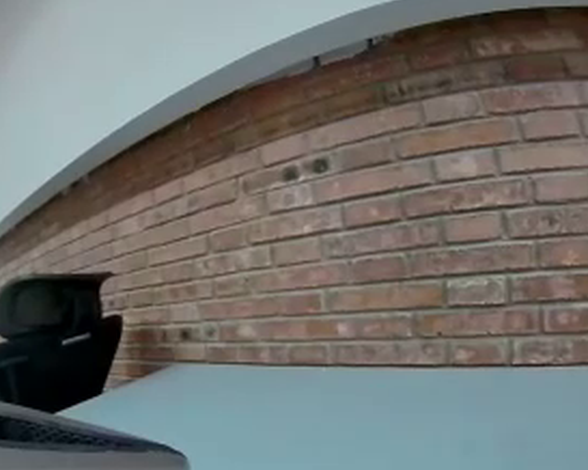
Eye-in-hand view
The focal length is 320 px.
pixel x=339, y=300 or pixel x=100, y=102 farther away: pixel x=100, y=102
depth of pixel x=20, y=89: 108 cm
pixel x=257, y=115 camera depth: 77 cm
pixel x=24, y=311 camera distance: 55 cm
pixel x=431, y=378 depth from viewpoint: 53 cm
